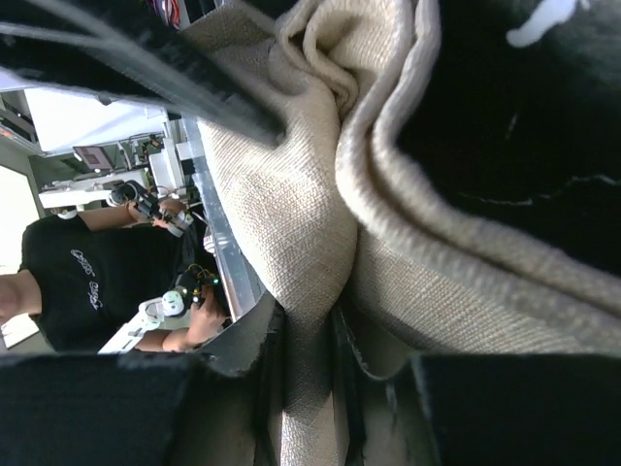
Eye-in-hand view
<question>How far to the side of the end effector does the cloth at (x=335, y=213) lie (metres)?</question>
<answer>0.008 m to the right</answer>
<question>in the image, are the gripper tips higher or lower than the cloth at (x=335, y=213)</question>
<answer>lower</answer>
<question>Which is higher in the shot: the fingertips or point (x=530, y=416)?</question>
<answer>the fingertips</answer>
